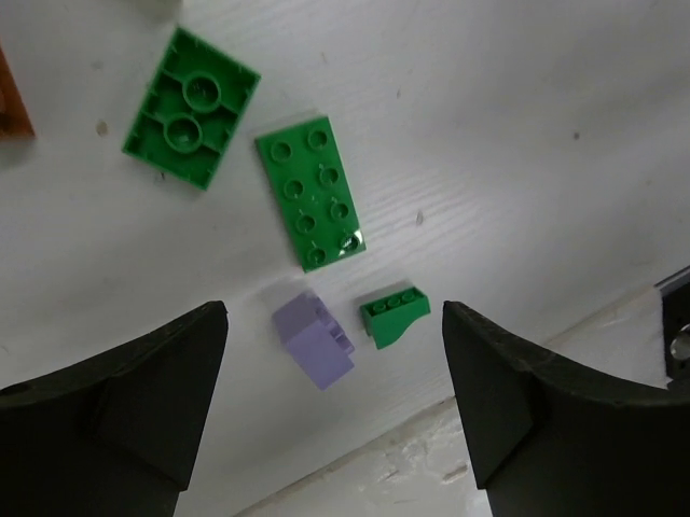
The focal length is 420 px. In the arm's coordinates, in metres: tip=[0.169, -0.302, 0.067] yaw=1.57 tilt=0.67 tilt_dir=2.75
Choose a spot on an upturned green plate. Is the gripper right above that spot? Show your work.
Upturned green plate: pixel (192, 106)
Where the gripper would land: (305, 272)
Offset right in the picture ≈ -0.041 m
Offset up in the picture ≈ 0.070 m
Picture right, in the arm's axes = (cos(yaw), sin(yaw)) = (cos(1.57), sin(1.57)) = (0.001, 1.000)
Picture up, in the arm's axes = (-sin(yaw), cos(yaw)) = (-1.000, 0.001)
Move = offset right × picture right + offset up × picture up = -0.041 × (0.001, 1.000) + 0.070 × (-1.000, 0.001) = (-0.070, -0.041) m
Target = tip + move = (0.169, -0.302) + (-0.070, -0.041) = (0.099, -0.343) m
Distance to move = √((-0.070)² + (-0.041)²) = 0.081 m
Lined up (within 0.02 m)? 0.081 ≥ 0.02, so no
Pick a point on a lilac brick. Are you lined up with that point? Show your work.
Lilac brick: pixel (314, 339)
Where the gripper would land: (305, 272)
Offset right in the picture ≈ -0.001 m
Offset up in the picture ≈ -0.025 m
Picture right, in the arm's axes = (cos(yaw), sin(yaw)) = (cos(1.57), sin(1.57)) = (0.001, 1.000)
Picture up, in the arm's axes = (-sin(yaw), cos(yaw)) = (-1.000, 0.001)
Move = offset right × picture right + offset up × picture up = -0.001 × (0.001, 1.000) + (-0.025) × (-1.000, 0.001) = (0.025, -0.001) m
Target = tip + move = (0.169, -0.302) + (0.025, -0.001) = (0.194, -0.303) m
Distance to move = √(0.025² + (-0.001)²) = 0.025 m
Lined up (within 0.02 m)? 0.025 ≥ 0.02, so no
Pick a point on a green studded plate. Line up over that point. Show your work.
Green studded plate: pixel (311, 191)
Where the gripper would land: (305, 272)
Offset right in the picture ≈ 0.003 m
Offset up in the picture ≈ 0.037 m
Picture right, in the arm's axes = (cos(yaw), sin(yaw)) = (cos(1.57), sin(1.57)) = (0.001, 1.000)
Picture up, in the arm's axes = (-sin(yaw), cos(yaw)) = (-1.000, 0.001)
Move = offset right × picture right + offset up × picture up = 0.003 × (0.001, 1.000) + 0.037 × (-1.000, 0.001) = (-0.037, 0.003) m
Target = tip + move = (0.169, -0.302) + (-0.037, 0.003) = (0.132, -0.299) m
Distance to move = √((-0.037)² + 0.003²) = 0.037 m
Already lined up (within 0.02 m)? 0.037 ≥ 0.02, so no
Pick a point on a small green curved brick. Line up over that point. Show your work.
Small green curved brick: pixel (396, 317)
Where the gripper would land: (305, 272)
Offset right in the picture ≈ 0.044 m
Offset up in the picture ≈ -0.026 m
Picture right, in the arm's axes = (cos(yaw), sin(yaw)) = (cos(1.57), sin(1.57)) = (0.001, 1.000)
Picture up, in the arm's axes = (-sin(yaw), cos(yaw)) = (-1.000, 0.001)
Move = offset right × picture right + offset up × picture up = 0.044 × (0.001, 1.000) + (-0.026) × (-1.000, 0.001) = (0.026, 0.044) m
Target = tip + move = (0.169, -0.302) + (0.026, 0.044) = (0.195, -0.258) m
Distance to move = √(0.026² + 0.044²) = 0.051 m
Already lined up (within 0.02 m)? 0.051 ≥ 0.02, so no
